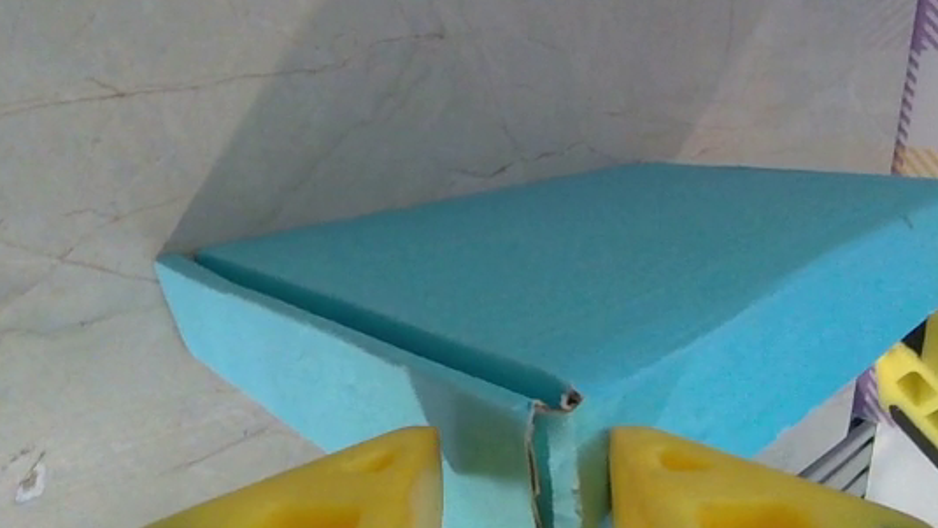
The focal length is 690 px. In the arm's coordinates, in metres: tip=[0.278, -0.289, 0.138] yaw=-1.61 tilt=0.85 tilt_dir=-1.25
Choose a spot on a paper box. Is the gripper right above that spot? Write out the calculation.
Paper box: pixel (696, 302)
Going straight down, the gripper lands at: (523, 464)
Offset right in the picture: about 0.042 m
Offset up in the picture: about 0.013 m
Picture right, in the arm's axes = (cos(yaw), sin(yaw)) = (cos(-1.61), sin(-1.61)) = (-0.039, -0.999)
Picture up, in the arm's axes = (-sin(yaw), cos(yaw)) = (0.999, -0.039)
Move = offset right * picture right + offset up * picture up = 0.042 * (-0.039, -0.999) + 0.013 * (0.999, -0.039) = (0.011, -0.042) m
Target = tip + move = (0.278, -0.289) + (0.011, -0.042) = (0.289, -0.331) m
Distance to move = sqrt(0.011^2 + (-0.042)^2) = 0.043 m
Lined up (within 0.02 m)? 0.043 >= 0.02, so no
